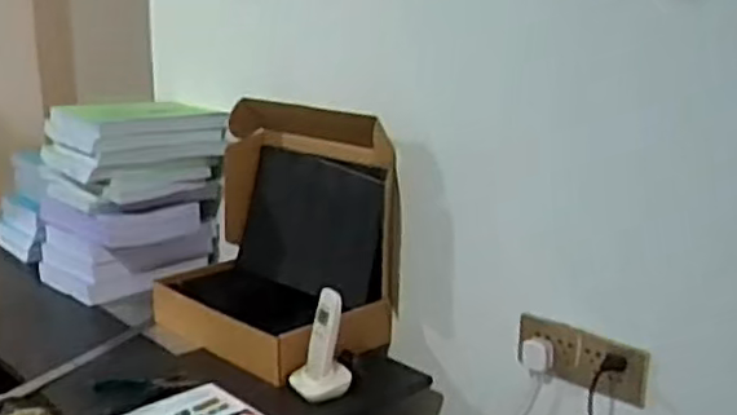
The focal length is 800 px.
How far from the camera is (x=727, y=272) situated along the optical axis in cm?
80.1

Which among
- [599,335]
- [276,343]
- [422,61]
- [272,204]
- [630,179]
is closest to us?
[630,179]

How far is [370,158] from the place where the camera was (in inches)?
53.65

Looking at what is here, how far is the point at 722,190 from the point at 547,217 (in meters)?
0.369

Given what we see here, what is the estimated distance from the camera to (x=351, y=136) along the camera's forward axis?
4.579ft

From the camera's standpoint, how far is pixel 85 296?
1613mm

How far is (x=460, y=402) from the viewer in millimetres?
1354

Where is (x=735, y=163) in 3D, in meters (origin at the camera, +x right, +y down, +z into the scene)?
(0.358, -0.043, 0.794)

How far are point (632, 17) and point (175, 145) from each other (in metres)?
1.000

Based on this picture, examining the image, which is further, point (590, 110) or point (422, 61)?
point (422, 61)

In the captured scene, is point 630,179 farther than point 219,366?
No

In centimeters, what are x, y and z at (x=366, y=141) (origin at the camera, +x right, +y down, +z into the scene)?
(-0.4, -11.3, 137.1)

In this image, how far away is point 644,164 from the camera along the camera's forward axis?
977mm

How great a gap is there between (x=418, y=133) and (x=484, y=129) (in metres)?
0.165

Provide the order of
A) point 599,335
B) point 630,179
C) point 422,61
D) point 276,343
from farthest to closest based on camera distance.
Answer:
point 422,61 → point 276,343 → point 599,335 → point 630,179

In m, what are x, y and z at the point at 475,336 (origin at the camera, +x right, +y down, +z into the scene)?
(0.175, 0.213, 1.319)

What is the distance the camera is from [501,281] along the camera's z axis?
1272mm

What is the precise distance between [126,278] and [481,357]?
32.60 inches

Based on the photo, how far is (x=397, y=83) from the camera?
148.0 centimetres

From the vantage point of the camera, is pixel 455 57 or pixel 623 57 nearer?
pixel 623 57

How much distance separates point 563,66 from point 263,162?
652 millimetres

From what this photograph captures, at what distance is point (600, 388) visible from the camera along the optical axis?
3.867 feet

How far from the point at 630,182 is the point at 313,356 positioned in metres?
0.540
